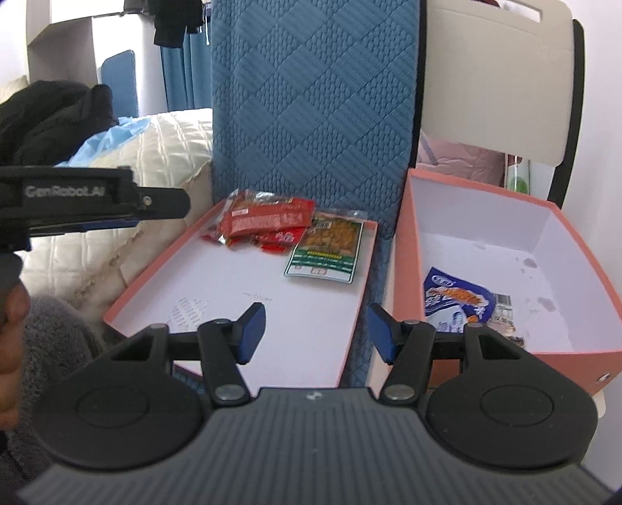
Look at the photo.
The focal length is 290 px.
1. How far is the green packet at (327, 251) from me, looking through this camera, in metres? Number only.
0.439
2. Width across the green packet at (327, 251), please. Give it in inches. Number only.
3.7
